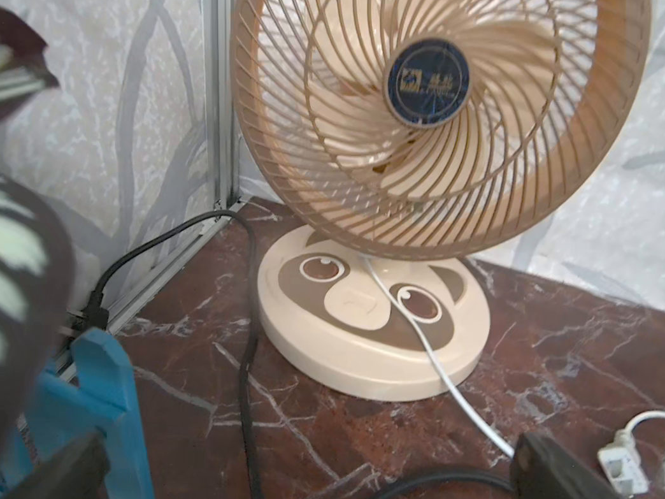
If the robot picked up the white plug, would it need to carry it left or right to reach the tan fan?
Left
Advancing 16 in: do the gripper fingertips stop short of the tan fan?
No
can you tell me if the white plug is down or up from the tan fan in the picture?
Down
